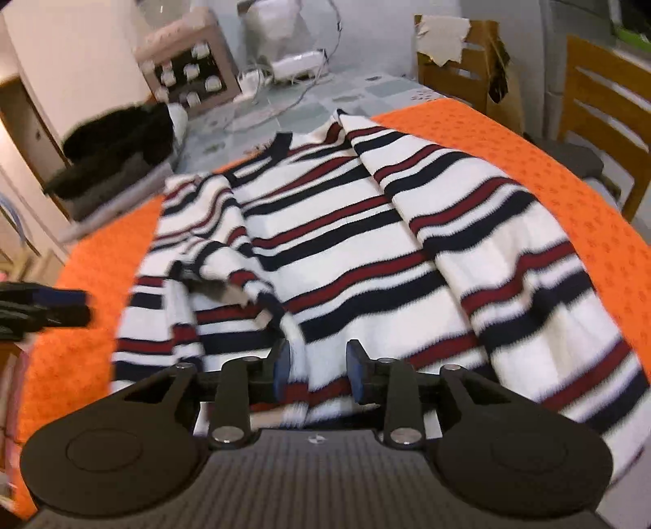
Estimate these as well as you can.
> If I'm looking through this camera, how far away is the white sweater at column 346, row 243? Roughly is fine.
26 cm.
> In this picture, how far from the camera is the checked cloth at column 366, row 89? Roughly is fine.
56 cm.
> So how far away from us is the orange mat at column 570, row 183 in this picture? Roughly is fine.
24 cm.
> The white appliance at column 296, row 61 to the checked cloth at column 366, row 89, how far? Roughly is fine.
28 cm.
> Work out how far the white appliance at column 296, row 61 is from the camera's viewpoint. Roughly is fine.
68 cm.
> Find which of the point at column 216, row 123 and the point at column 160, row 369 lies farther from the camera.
The point at column 216, row 123.
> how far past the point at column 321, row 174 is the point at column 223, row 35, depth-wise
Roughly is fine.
45 cm.
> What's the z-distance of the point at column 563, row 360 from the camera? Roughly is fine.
13 cm.
